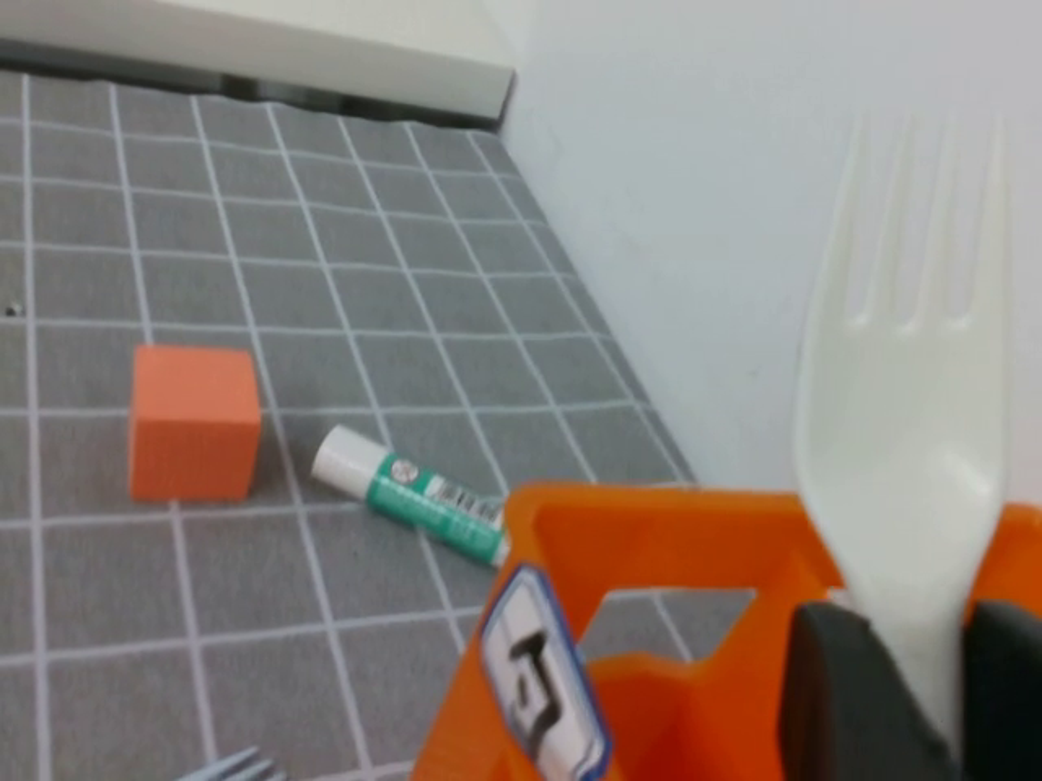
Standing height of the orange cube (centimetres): 3.8
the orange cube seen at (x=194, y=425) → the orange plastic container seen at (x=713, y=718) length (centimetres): 17.9
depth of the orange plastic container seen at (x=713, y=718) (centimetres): 26.5
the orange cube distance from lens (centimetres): 31.2
